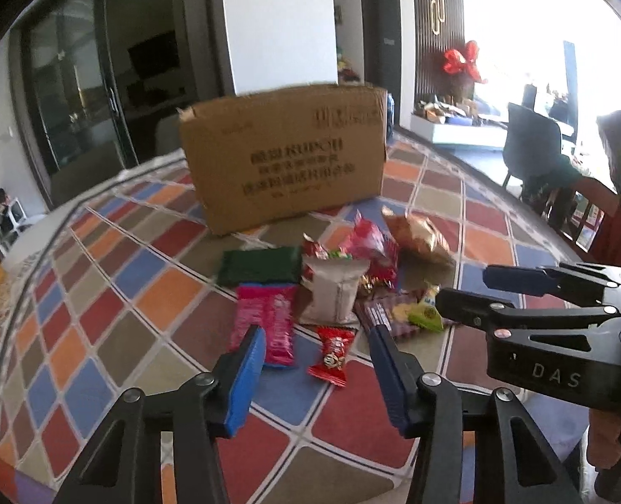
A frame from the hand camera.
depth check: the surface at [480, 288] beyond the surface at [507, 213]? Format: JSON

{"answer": false}

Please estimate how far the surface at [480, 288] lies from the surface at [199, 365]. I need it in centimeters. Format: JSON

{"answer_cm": 27.2}

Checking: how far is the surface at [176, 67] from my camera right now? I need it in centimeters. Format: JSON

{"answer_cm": 233.8}

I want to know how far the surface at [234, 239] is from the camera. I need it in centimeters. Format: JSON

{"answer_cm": 30.5}

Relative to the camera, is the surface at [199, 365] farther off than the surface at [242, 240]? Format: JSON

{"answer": false}

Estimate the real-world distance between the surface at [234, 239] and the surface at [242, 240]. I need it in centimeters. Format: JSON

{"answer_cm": 1.1}

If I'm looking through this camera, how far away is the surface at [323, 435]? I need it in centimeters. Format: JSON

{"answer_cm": 14.1}

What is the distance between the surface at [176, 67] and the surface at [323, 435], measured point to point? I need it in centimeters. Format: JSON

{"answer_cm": 373.9}

